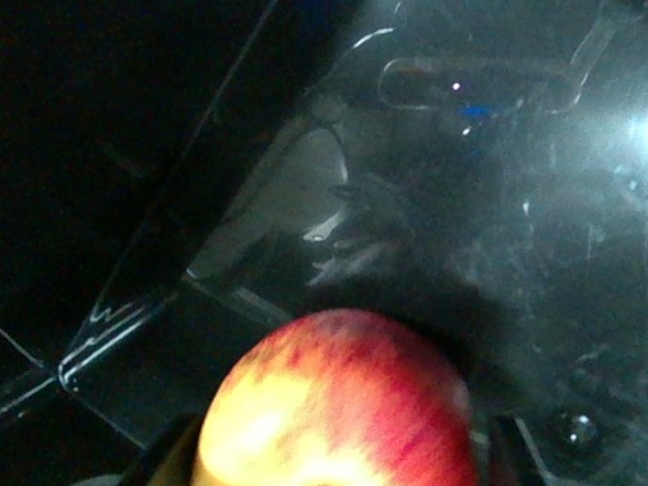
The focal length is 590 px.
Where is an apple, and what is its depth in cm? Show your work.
Position in the image: (340, 448)
Endpoints: (198, 451), (474, 451)
Size in pixels = 474 - 198 = 276 px
Actual size ~ 6.4 cm
Depth = focal length * actual size / size in pixels = 590 * 6.4 / 276 = 13.7 cm
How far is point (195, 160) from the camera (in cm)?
18.3
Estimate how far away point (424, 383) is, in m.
0.138
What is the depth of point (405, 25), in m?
0.163
